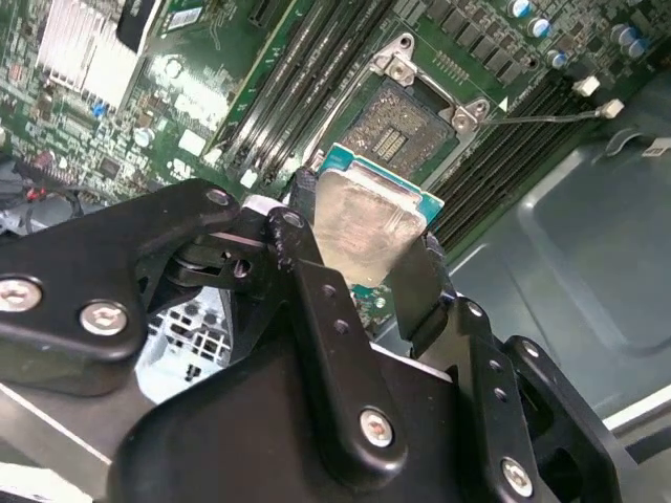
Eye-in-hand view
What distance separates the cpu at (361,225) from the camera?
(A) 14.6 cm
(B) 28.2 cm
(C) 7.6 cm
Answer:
A
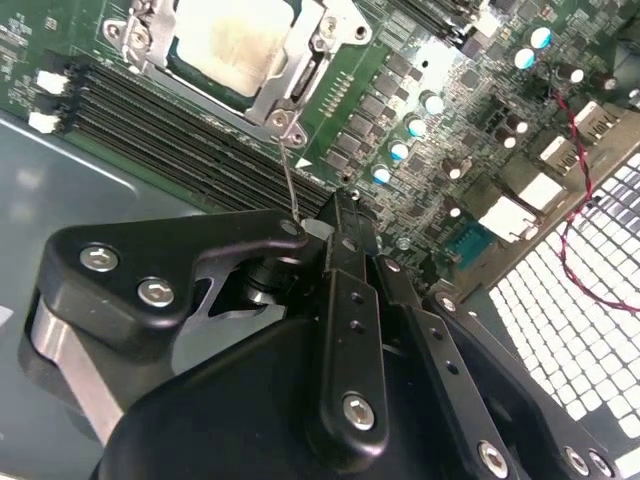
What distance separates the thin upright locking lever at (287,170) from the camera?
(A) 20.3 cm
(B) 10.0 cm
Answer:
A
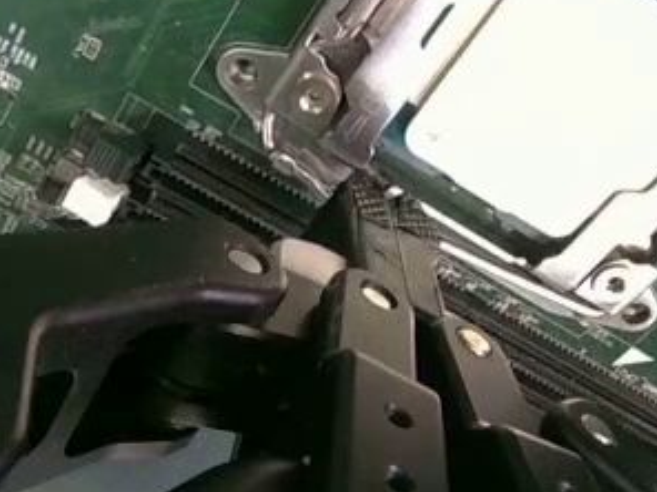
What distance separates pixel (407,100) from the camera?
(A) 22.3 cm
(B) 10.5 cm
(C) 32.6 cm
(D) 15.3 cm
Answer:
D
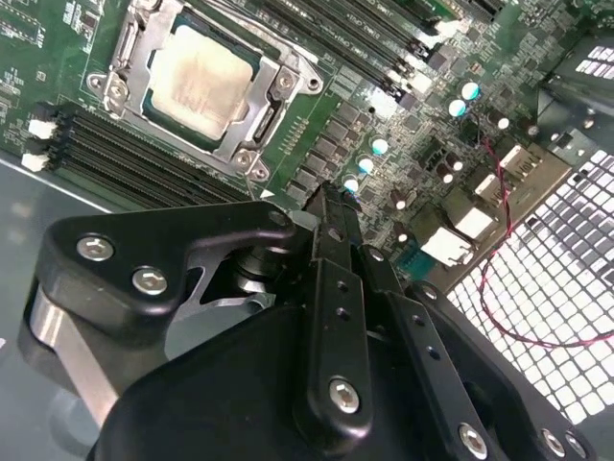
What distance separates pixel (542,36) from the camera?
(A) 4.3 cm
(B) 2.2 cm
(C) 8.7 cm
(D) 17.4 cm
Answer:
D
